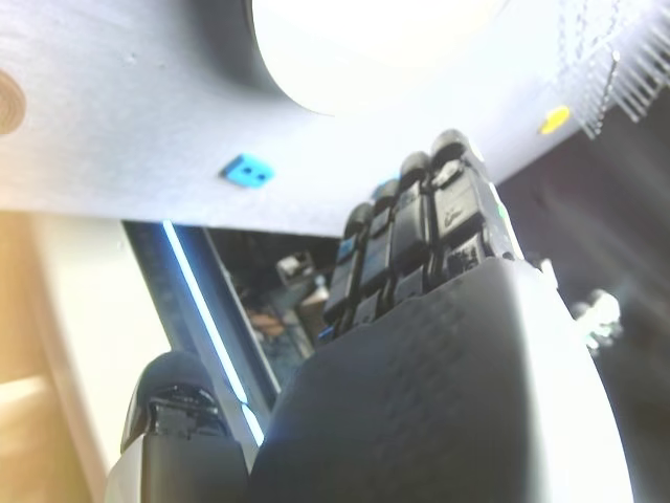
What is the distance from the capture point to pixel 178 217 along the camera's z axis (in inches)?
13.00

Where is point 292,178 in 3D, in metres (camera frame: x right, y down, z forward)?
(-0.071, -0.097, 0.374)

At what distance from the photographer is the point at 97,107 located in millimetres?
199

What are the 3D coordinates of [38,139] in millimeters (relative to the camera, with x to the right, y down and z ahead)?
(-187, -75, 197)

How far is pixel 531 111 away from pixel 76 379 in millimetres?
765

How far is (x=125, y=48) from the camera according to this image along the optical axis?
17.8 centimetres

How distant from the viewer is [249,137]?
11.24 inches

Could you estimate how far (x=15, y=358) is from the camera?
52.7 cm

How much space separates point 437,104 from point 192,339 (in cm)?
46.4

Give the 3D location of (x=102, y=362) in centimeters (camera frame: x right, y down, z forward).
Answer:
(-33.5, 12.3, 44.7)

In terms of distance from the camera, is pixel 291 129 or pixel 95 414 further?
pixel 95 414

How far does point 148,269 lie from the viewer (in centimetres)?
52.5

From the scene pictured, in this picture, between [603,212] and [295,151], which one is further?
[603,212]

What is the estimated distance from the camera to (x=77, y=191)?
24.4cm

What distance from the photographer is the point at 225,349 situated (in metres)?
0.551

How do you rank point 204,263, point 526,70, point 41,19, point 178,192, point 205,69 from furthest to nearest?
1. point 204,263
2. point 526,70
3. point 178,192
4. point 205,69
5. point 41,19

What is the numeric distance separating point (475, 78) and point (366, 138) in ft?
0.450

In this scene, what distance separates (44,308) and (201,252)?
22.9 centimetres

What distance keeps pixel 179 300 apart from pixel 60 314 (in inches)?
5.75

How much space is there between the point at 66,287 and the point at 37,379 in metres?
0.205

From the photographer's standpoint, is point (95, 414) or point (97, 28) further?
point (95, 414)

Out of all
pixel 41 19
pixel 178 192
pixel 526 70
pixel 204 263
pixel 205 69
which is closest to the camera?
pixel 41 19

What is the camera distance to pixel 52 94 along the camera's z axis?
17.9 cm
